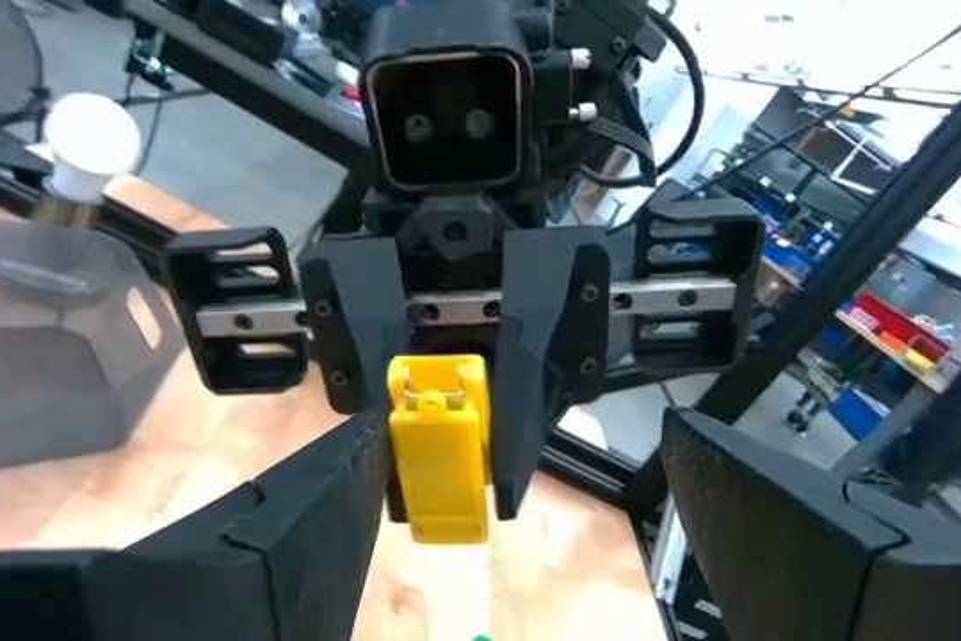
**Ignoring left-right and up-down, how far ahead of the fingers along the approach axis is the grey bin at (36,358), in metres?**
0.257 m

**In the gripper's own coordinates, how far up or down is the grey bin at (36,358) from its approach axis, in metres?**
0.097 m down

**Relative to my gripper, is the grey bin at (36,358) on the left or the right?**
Left

